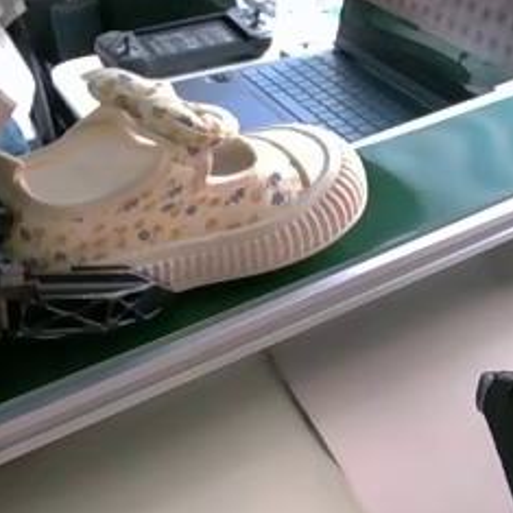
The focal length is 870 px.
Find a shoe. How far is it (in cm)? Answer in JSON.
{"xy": [153, 186], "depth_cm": 33.0}
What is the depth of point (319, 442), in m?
0.385
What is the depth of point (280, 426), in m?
0.393
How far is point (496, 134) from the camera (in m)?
0.440
